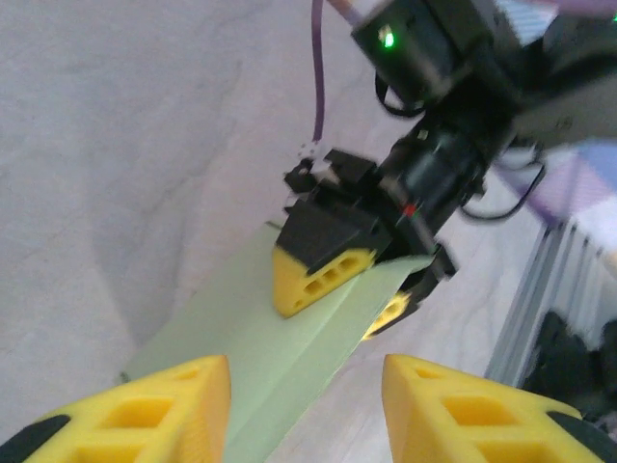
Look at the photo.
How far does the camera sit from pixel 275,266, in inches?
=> About 8.9 inches.
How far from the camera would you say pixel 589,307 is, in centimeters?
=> About 55.7 centimeters.
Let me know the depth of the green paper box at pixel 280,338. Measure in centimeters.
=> About 21.1 centimeters.
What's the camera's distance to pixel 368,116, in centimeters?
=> About 52.4 centimeters.
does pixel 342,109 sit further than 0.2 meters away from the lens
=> Yes.
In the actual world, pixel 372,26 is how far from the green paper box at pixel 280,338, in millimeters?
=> About 183 millimeters.
